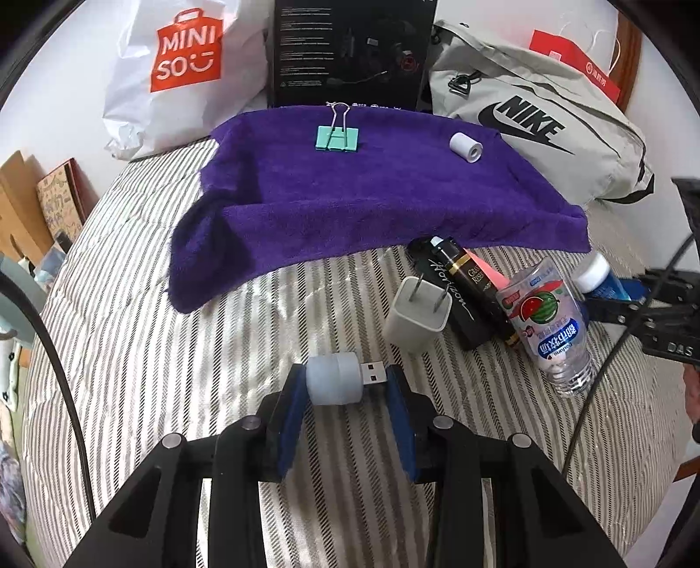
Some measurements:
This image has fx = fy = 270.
**What distance separates point [192, 368] from the camera?
(A) 1.3 in
(B) 2.0 in
(C) 3.1 in
(D) 4.9 in**
D

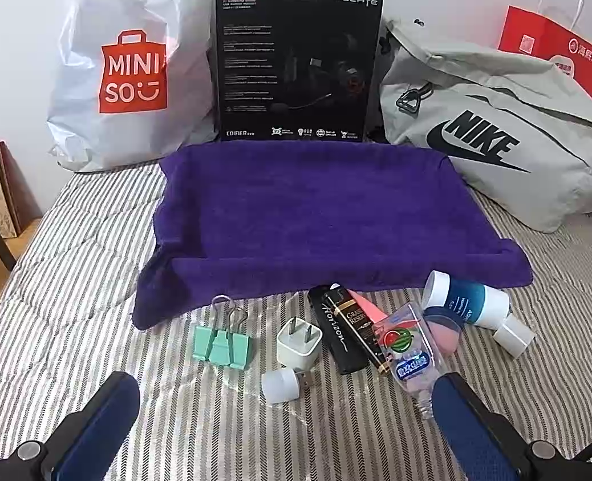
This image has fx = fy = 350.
**What distance separates point [155, 411] from the camera?
(A) 29.2 in
(B) 15.6 in
(C) 8.3 in
(D) 4.4 in**
C

